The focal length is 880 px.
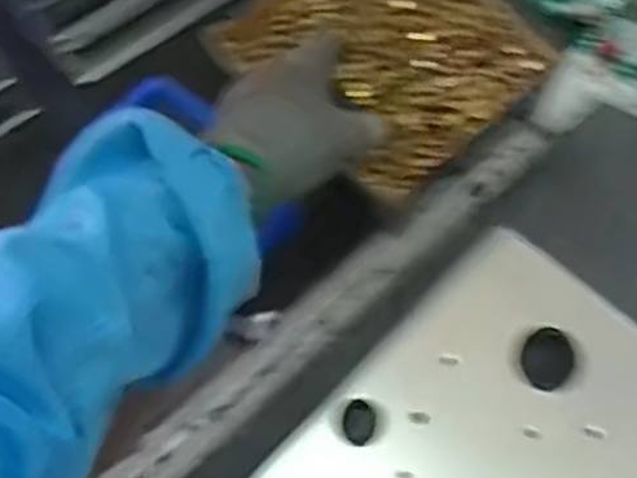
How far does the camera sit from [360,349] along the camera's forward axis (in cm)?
57.0

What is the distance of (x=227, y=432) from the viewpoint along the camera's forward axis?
0.577 metres

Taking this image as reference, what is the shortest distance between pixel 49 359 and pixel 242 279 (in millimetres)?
112

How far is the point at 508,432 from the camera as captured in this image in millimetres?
546

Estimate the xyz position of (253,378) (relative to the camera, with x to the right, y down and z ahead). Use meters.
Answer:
(-0.042, 0.092, 0.588)

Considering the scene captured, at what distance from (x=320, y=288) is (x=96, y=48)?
26.6 cm

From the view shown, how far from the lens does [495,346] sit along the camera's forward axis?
1.855 ft

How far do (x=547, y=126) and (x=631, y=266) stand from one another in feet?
0.409

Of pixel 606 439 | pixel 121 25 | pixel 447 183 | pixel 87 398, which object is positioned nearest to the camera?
pixel 87 398

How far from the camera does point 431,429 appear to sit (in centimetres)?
55.0

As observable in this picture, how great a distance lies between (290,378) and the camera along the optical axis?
0.584 metres

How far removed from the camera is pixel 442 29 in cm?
66.7

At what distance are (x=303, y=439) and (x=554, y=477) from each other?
15.5 centimetres

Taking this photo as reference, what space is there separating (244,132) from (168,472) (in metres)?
0.230

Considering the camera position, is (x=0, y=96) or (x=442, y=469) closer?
(x=442, y=469)

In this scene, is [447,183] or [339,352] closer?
[339,352]

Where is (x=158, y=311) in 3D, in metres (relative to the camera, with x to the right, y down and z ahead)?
(-0.072, 0.033, 0.409)

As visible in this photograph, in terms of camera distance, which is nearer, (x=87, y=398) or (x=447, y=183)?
(x=87, y=398)

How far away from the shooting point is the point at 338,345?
1.927 ft

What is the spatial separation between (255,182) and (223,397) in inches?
7.28

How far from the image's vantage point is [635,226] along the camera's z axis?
0.629 meters

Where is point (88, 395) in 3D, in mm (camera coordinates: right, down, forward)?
(-94, 64, 372)

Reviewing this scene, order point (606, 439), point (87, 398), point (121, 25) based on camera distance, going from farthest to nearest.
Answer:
point (121, 25)
point (606, 439)
point (87, 398)
